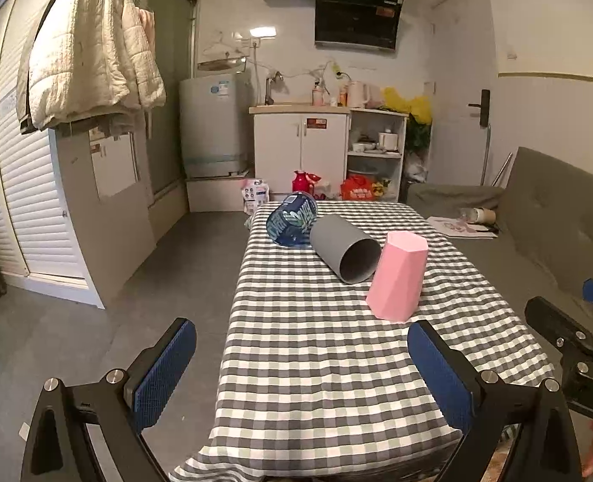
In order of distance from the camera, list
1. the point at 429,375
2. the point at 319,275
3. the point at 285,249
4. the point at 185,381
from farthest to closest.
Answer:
the point at 185,381, the point at 285,249, the point at 319,275, the point at 429,375

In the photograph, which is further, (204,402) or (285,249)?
(204,402)

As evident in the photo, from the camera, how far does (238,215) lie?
1.945 metres

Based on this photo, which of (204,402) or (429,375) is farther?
(204,402)

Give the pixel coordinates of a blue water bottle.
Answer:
(292, 219)

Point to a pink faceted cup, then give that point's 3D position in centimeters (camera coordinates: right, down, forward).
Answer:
(397, 276), at (11.1, 3.8, 26.9)

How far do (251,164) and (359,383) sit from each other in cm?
203.4

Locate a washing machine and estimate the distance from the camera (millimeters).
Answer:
(213, 122), 1701 millimeters

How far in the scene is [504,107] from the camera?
3.253 ft

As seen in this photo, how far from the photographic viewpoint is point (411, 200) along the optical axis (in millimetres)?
1133

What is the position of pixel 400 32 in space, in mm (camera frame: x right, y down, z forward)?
(948, -1941, 1702)

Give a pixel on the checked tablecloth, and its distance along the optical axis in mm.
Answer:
[310,360], 245 mm

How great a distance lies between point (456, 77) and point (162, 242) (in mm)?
2438

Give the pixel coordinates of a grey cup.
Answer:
[344, 253]

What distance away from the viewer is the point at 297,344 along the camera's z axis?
0.265 metres

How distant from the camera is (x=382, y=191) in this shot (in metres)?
2.110

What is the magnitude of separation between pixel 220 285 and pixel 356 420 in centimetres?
106.4

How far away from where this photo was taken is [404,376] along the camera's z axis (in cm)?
21.9

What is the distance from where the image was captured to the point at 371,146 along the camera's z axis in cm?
204.4

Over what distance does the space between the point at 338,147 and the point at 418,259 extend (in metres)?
1.799

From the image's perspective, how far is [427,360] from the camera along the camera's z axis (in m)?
0.085

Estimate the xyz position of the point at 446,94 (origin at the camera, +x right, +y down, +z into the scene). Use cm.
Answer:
(120.4, -119.6, 161.0)
